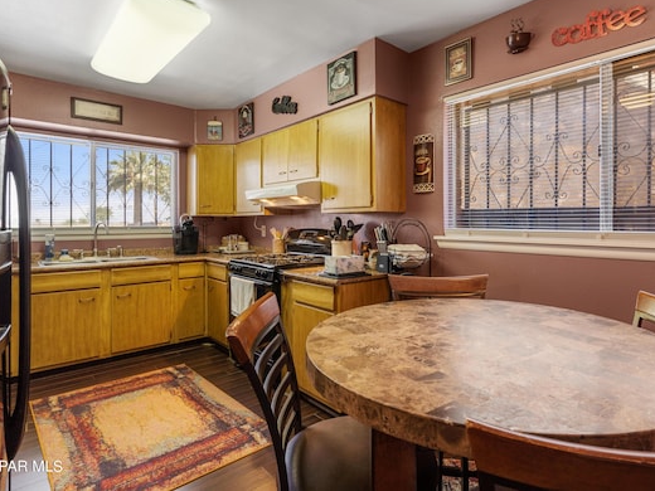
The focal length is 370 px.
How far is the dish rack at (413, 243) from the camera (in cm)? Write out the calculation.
Opposite edges: (409, 217), (409, 273)
Physical size ~ 37.3 cm
Size in pixels = 273 - 217 = 56 px
Distance from the camera = focal length * physical size / size in pixels = 370 * 37.3 / 56 = 246.4 cm
